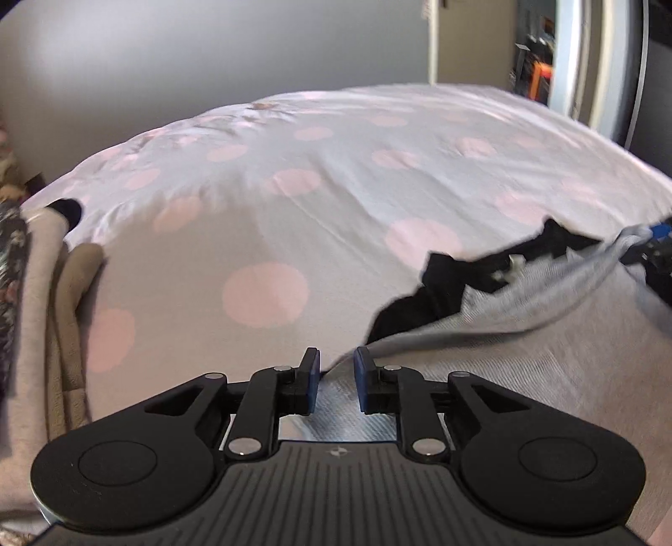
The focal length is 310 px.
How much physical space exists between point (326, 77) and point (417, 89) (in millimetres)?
778

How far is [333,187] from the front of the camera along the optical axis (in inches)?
13.82

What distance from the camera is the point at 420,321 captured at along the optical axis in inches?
7.62

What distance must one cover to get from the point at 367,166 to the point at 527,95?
343.2cm

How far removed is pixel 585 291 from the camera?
20.5cm

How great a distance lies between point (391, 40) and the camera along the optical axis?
1.25 m

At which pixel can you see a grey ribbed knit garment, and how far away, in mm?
(525, 336), 184 mm

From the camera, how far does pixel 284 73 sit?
125.4 centimetres

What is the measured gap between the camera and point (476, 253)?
0.863ft

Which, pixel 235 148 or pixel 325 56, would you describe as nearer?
pixel 235 148

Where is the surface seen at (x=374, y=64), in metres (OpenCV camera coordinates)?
(0.190, -1.111, 1.327)

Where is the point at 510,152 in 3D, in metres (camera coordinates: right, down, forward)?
(0.283, -0.209, 0.424)

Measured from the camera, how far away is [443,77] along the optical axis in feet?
4.53

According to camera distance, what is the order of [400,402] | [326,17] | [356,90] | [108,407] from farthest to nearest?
[326,17], [356,90], [108,407], [400,402]

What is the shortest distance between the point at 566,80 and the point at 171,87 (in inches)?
121.20

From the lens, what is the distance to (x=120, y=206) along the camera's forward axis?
1.188ft

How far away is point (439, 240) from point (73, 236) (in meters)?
0.47

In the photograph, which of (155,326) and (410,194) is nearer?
(155,326)
